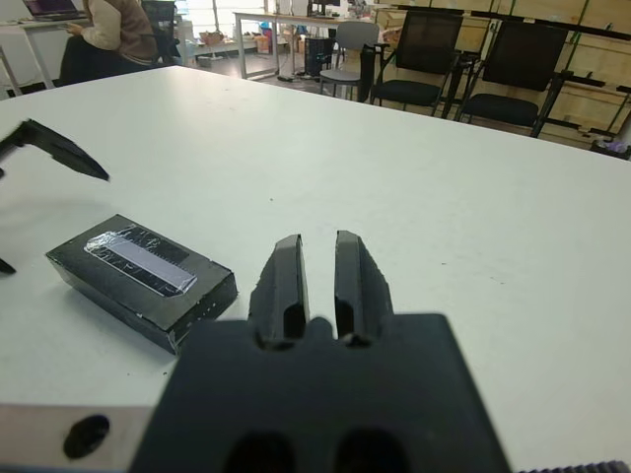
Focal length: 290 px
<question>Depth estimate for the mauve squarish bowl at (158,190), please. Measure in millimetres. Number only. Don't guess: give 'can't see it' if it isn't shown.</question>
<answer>can't see it</answer>
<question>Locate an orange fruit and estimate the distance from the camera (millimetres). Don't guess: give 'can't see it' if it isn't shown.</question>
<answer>can't see it</answer>
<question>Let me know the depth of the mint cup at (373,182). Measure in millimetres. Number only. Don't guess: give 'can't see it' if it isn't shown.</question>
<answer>can't see it</answer>
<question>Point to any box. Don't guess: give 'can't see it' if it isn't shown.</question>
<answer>(139,281)</answer>
